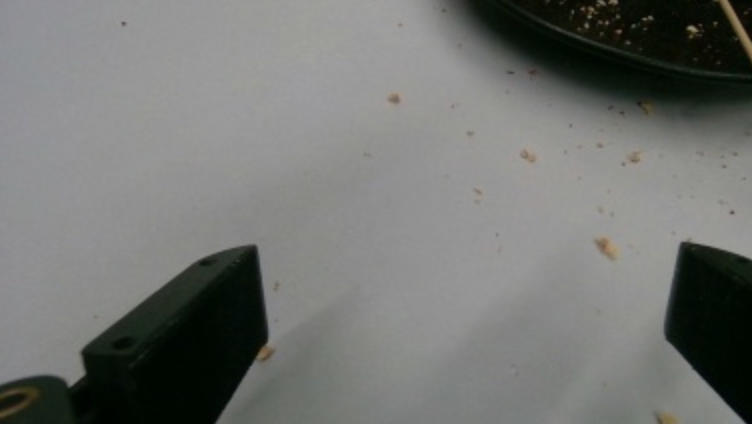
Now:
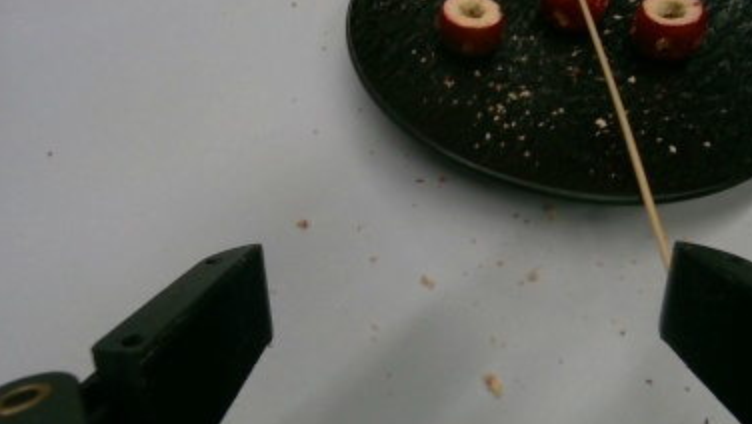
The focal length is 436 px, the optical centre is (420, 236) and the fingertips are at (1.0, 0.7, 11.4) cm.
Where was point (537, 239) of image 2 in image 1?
[633, 128]
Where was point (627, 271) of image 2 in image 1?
[728, 160]
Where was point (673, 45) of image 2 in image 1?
out of view
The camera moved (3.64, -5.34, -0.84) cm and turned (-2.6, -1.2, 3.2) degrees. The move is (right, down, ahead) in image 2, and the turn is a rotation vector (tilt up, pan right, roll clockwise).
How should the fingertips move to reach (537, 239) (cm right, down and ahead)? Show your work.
Same point in image 1: (633, 128)
Lens distortion: small
Corrected for the turn = (633, 128) rotated by (2.6, 1.2, -3.2) degrees = (640, 93)
Shift in y = 93 - 239 = -146 px
Pixels from centre = 93 - 236 = -143 px
Depth = (focal length * move down - pixels from centre * move ahead) / shift = (436 * (-5.34) - (-143) * (-0.84)) / (-146) = (-2328.24 - 120.12) / (-146) = -2448.36 / (-146) = 16.8 cm
Right of the camera = (x - centre x) * depth / focal length = (537 - 420) * 16.8 / 436 = 4.5 cm
Down from the camera = (y - centre y) * depth / focal length = (239 - 236) * 16.8 / 436 = 0.1 cm
From the fingertips = (right, down, depth) - fingertips = (4.5, 0.1, 16.8) - (1.0, 0.7, 11.4) = (3.5, -0.6, 5.4) cm
Between the fingers? no
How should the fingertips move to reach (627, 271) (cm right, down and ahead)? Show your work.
Same point in image 1: (728, 160)
Lens distortion: small
Corrected for the turn = (728, 160) rotated by (2.6, 1.2, -3.2) degrees = (740, 120)
Shift in y = 120 - 271 = -151 px
Pixels from centre = 120 - 236 = -116 px
Depth = (focal length * move down - pixels from centre * move ahead) / shift = (436 * (-5.34) - (-116) * (-0.84)) / (-151) = (-2328.24 - 97.44) / (-151) = -2425.68 / (-151) = 16.1 cm
Right of the camera = (x - centre x) * depth / focal length = (627 - 420) * 16.1 / 436 = 7.6 cm
Down from the camera = (y - centre y) * depth / focal length = (271 - 236) * 16.1 / 436 = 1.3 cm
From the fingertips = (right, down, depth) - fingertips = (7.6, 1.3, 16.1) - (1.0, 0.7, 11.4) = (6.6, 0.6, 4.7) cm
Between the fingers? no
